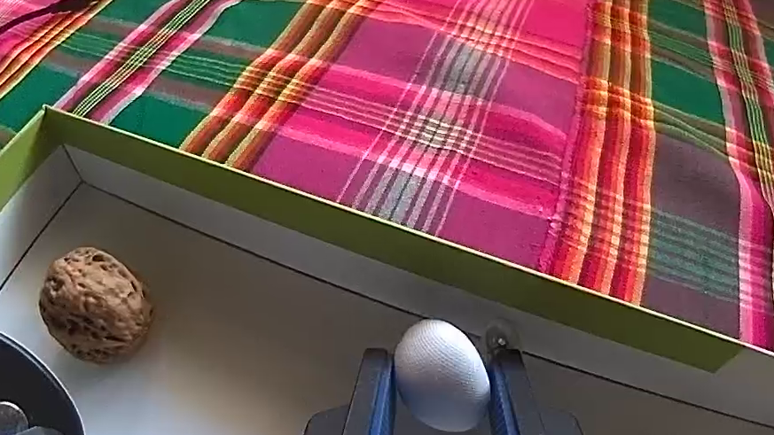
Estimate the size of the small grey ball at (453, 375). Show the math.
Actual size ≈ 1.9 cm
Opposite edges: (395, 378), (487, 374)
Size in pixels = √((487 - 395)² + (378 - 374)²) = 92 px
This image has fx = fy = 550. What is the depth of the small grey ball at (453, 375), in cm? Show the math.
Depth = focal length · actual size / size in pixels = 550 · 1.9 / 92 = 11.4 cm
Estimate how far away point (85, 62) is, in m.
0.200
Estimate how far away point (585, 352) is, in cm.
12.8
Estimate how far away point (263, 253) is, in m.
0.146
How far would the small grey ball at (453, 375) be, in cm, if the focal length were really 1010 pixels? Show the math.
Depth = focal length · actual size / size in pixels = 1010 · 1.9 / 92 = 20.9 cm
